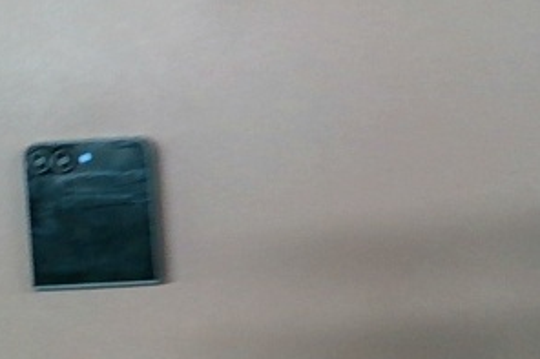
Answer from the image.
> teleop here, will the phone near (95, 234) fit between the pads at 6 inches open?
Yes.
